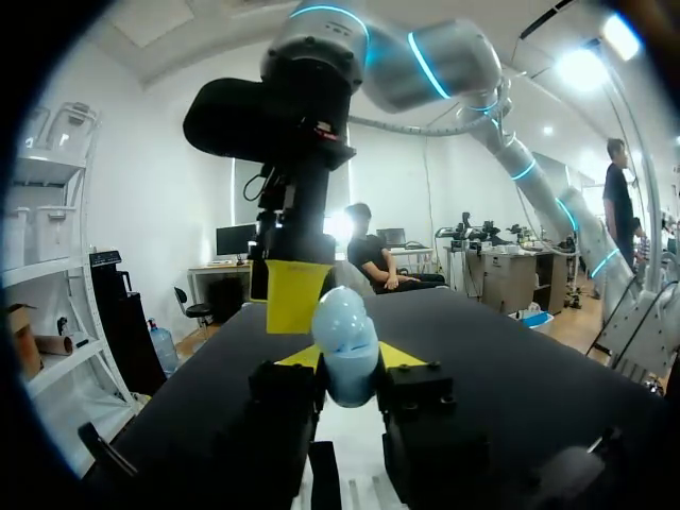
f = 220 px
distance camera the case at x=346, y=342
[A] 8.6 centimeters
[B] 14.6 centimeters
A
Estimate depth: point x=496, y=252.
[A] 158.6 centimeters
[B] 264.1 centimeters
A
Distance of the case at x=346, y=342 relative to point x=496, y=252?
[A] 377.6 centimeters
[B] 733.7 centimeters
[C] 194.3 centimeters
C
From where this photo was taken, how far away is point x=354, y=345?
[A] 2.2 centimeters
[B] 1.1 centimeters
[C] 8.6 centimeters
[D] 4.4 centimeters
C
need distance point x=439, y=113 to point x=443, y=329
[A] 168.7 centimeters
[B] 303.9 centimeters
B
